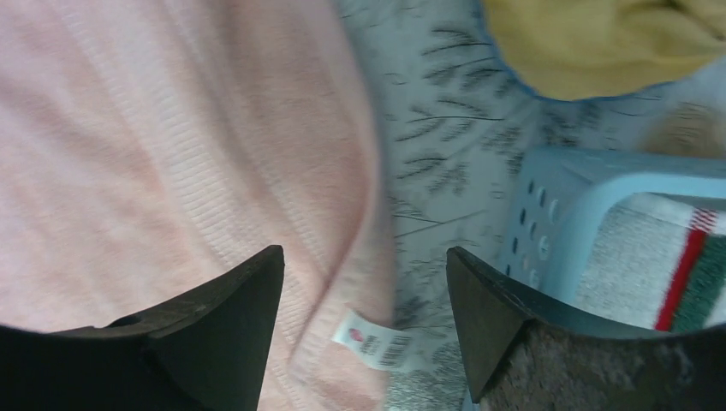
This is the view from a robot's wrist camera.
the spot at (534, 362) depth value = 7 centimetres
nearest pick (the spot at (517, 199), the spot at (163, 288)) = The spot at (517, 199)
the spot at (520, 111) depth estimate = 17 centimetres
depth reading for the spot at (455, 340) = 22 centimetres
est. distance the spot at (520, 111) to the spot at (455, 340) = 14 centimetres
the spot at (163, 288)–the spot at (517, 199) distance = 21 centimetres
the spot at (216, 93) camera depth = 18 centimetres
